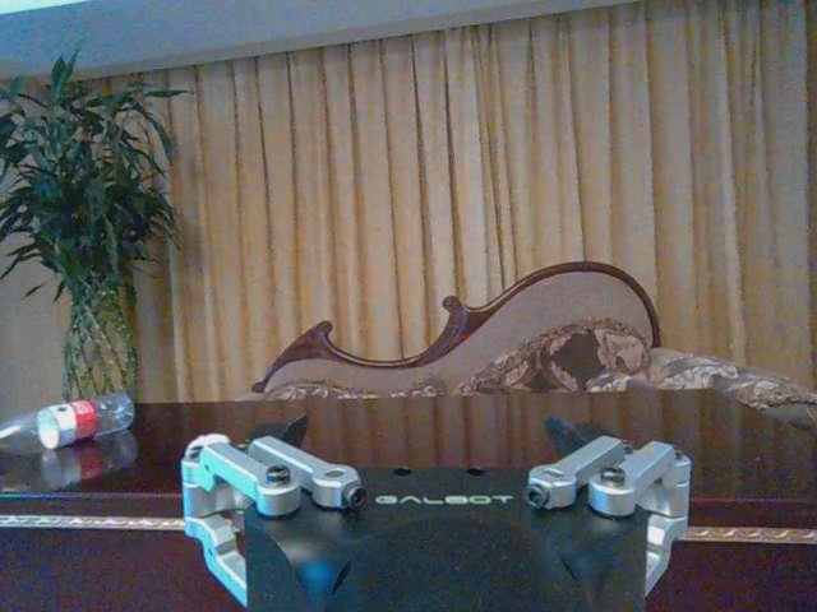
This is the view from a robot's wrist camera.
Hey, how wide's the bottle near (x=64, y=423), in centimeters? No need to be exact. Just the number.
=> 6
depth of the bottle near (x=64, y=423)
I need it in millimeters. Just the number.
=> 735
